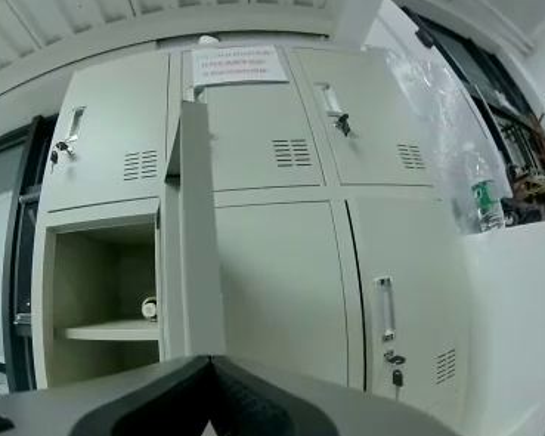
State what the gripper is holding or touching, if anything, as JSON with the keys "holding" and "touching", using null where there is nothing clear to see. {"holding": null, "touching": null}
Which sits in front relative to the camera, the pale grey metal locker bank at (284, 152) or point (207, 246)? Point (207, 246)
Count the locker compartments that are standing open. One
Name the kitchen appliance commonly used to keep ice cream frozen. A freezer
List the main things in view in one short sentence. There is a pale grey metal locker bank with handles and keys, a paper sign, a small item on a shelf, a plastic bottle with a green label, and clear plastic wrapping.
